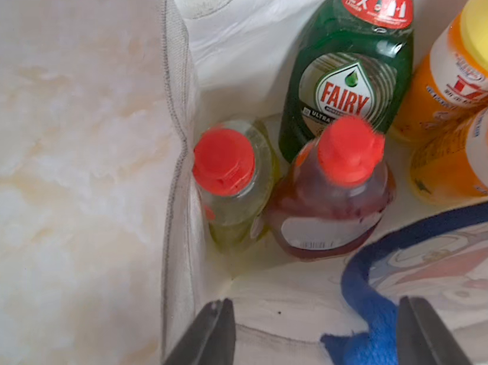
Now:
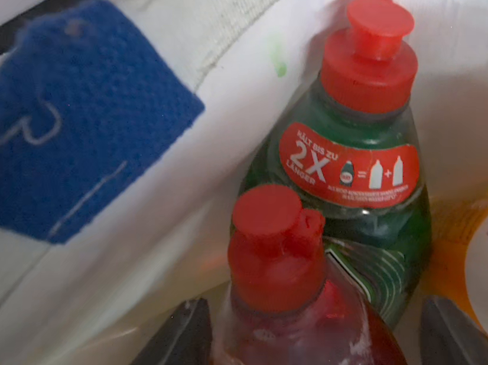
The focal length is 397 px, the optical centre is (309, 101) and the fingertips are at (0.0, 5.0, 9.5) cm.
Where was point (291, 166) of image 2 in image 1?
[348, 3]
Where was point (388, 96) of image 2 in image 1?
out of view
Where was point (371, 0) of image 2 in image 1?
out of view
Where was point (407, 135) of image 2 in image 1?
out of view
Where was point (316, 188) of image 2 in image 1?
[360, 13]
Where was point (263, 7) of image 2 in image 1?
out of view
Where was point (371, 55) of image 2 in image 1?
out of view
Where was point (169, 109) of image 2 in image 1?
out of view
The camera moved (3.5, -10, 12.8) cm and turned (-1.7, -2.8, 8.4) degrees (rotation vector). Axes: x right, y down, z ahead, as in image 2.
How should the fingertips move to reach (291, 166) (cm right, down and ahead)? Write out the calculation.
Same point in image 1: (348, 3)
Lens distortion: small
Corrected for the turn = (348, 3) rotated by (1.7, 2.8, -8.4) degrees = (352, -16)
Shift in y = -16 - 166 = -182 px
Pixels from centre = -16 - 101 = -117 px
Depth = (focal length * move down - pixels from centre * move ahead) / shift = (397 * (-10) - (-117) * 12.8) / (-182) = (-3970 - (-1497.6)) / (-182) = -2472.4 / (-182) = 13.6 cm
Right of the camera = (x - centre x) * depth / focal length = (291 - 309) * 13.6 / 397 = -0.6 cm
Down from the camera = (y - centre y) * depth / focal length = (166 - 101) * 13.6 / 397 = 2.2 cm
From the fingertips = (right, down, depth) - fingertips = (-0.6, 2.2, 13.6) - (0.0, 5.0, 9.5) = (-0.6, -2.8, 4.1) cm
Between the fingers? no
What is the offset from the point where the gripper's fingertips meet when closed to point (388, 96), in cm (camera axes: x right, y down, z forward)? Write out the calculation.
Same point in image 1: out of view, so can't triangulate
Estimated depth: about 12.4 cm
Right of the camera = (x - centre x) * depth / focal length = (388 - 309) * 12.4 / 397 = 2.5 cm
Down from the camera = (y - centre y) * depth / focal length = (96 - 101) * 12.4 / 397 = -0.2 cm
From the fingertips = (right, down, depth) - fingertips = (2.5, -0.2, 12.4) - (0.0, 5.0, 9.5) = (2.5, -5.2, 2.9) cm
Between the fingers? no
